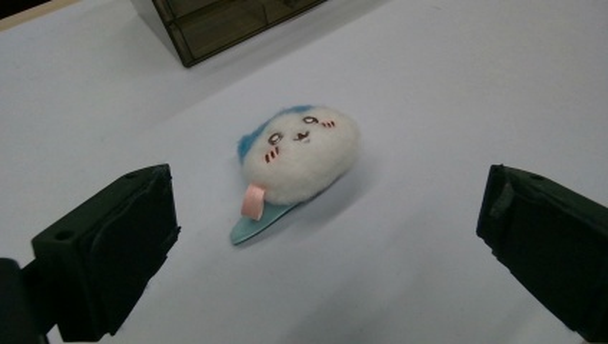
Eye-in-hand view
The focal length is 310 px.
Along the viewing direction, how far away is the drawer box at 215,22 in cm? Tell me briefly.
Approximately 24.3 cm.

Let me check the distance from the drawer box at 215,22 to the plush toy at 301,154. Use cm. Tell me briefly.
roughly 15.9 cm

How long would a straight line from point 407,135 to point 174,118 be in cm? Tell me briefly.
Around 16.0 cm.

Estimate depth: the plush toy at 301,154. Use cm. Tell me briefly.
14.9 cm or so.

Camera-to-point 271,227 range in cm? Tell me briefly.
Depth: 16.5 cm.

How far does point 271,227 sit from point 539,250 in cm? Tell me briefly.
Around 11.9 cm.

Point 220,234 vs point 539,250: how much deeper into the scene is the first in cm? Tell me briefly.
Just about 9.5 cm.

how much farther is point 174,118 compared to point 407,135
Use cm. Tell me briefly.
3.0 cm, approximately.

